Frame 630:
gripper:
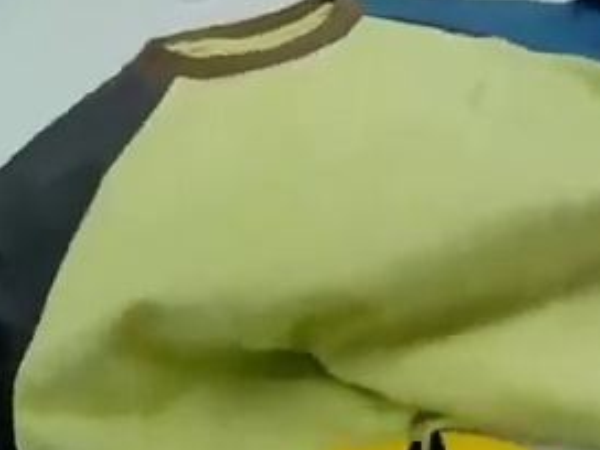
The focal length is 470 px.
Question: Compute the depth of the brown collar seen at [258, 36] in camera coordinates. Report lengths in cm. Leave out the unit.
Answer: 25.3

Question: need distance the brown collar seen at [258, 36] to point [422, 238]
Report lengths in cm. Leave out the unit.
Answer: 18.4

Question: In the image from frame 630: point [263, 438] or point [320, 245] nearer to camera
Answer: point [263, 438]

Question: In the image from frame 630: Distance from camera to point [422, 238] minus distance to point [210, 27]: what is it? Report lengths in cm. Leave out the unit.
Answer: -14.7

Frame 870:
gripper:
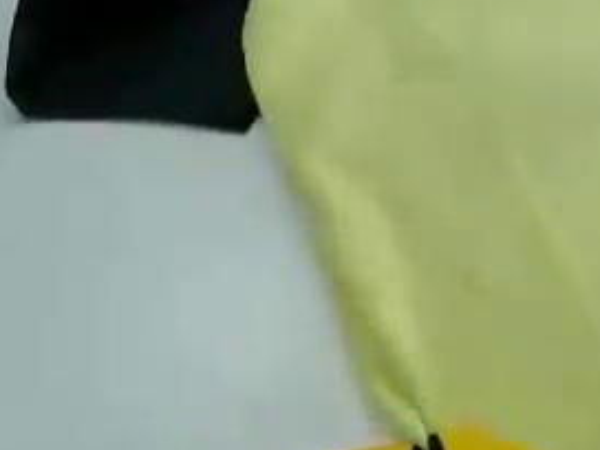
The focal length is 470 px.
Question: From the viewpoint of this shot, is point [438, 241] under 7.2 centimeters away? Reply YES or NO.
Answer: NO

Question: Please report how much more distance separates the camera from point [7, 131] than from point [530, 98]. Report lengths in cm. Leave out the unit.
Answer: 3.7

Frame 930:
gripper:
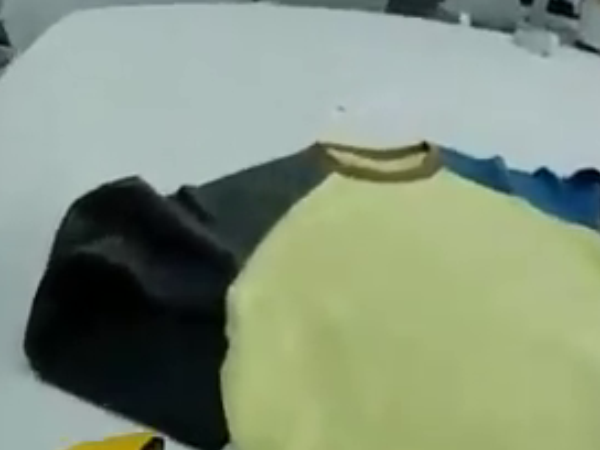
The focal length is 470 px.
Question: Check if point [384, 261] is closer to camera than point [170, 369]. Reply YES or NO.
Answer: NO

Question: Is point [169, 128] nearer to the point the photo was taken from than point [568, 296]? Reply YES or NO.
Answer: NO

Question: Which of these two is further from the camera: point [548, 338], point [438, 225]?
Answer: point [438, 225]

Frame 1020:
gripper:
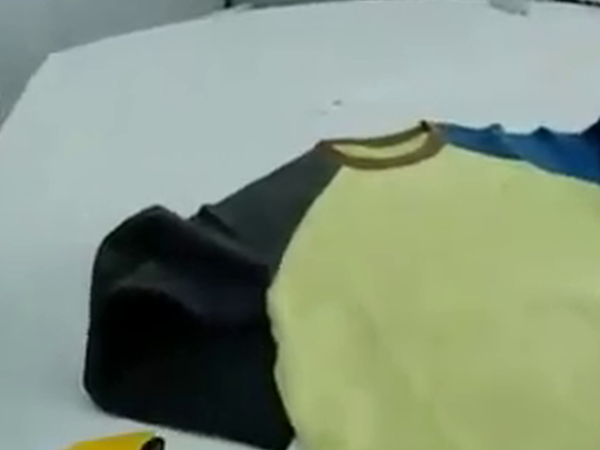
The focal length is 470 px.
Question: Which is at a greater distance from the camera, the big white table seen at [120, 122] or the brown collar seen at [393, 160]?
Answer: big white table

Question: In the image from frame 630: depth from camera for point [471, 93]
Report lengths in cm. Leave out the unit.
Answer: 21.1

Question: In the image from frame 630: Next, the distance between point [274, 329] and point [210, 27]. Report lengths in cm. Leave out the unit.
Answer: 21.0

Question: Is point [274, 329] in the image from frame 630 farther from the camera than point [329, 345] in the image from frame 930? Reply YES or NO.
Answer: NO

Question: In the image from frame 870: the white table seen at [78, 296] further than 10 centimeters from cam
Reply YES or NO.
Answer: YES

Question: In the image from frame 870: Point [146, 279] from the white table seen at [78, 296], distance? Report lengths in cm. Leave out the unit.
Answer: 2.9

